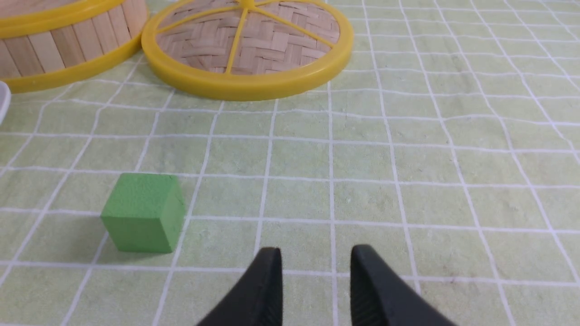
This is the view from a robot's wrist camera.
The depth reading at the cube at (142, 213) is twenty-three centimetres.
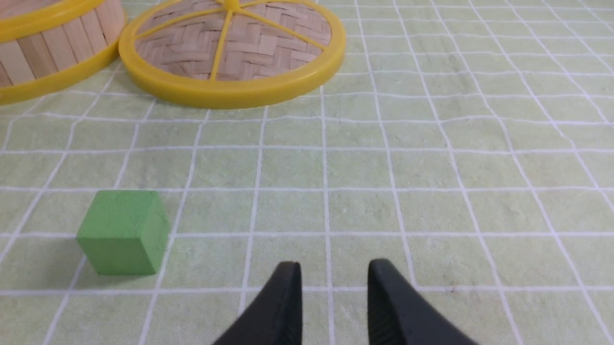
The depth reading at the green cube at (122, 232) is twenty-three centimetres.
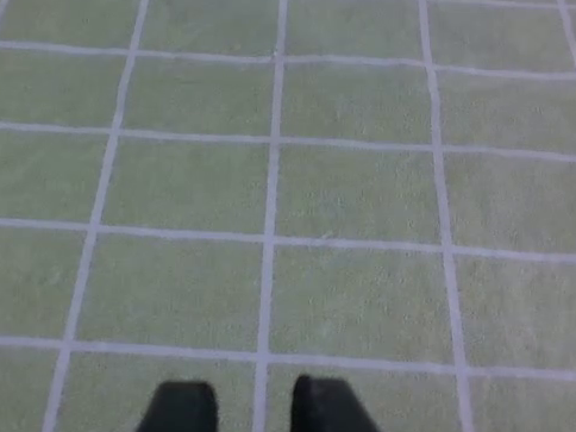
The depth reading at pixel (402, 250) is twenty-nine centimetres.
